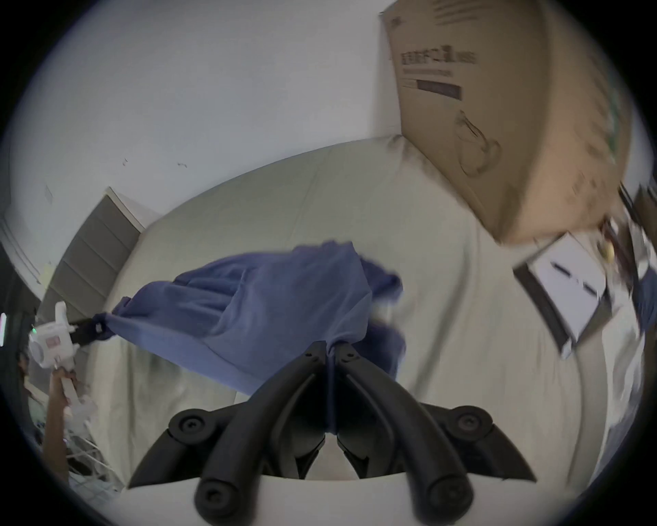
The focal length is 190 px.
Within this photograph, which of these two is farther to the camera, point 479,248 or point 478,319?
point 479,248

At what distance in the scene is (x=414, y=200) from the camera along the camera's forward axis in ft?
1.151

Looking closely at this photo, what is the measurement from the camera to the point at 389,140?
58.0cm

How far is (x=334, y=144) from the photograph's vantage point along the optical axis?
0.645 meters

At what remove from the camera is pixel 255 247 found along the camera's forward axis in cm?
37.5

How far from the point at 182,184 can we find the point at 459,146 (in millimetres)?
1065

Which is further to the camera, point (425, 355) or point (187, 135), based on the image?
point (187, 135)

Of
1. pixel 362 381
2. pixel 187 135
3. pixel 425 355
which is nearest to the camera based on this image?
pixel 362 381

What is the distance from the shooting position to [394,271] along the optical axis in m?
0.267

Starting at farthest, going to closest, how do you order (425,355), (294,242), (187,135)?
(187,135)
(294,242)
(425,355)

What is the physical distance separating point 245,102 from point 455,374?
0.890 metres

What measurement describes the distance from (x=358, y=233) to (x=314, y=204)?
0.469 ft

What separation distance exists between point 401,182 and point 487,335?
13.95 inches

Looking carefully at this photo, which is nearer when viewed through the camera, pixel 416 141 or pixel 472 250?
pixel 472 250

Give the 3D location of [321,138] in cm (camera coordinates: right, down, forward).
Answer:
(-2.7, -47.0, 64.2)

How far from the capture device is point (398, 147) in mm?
529

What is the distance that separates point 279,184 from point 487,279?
54.6 centimetres

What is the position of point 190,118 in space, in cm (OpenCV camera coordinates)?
(-54.1, -56.9, 49.4)

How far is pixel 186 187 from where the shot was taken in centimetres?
73.5

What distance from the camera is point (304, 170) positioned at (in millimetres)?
547

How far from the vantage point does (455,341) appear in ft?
0.610

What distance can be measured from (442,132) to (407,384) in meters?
0.485

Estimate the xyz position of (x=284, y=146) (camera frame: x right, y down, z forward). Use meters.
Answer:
(-0.169, -0.453, 0.658)
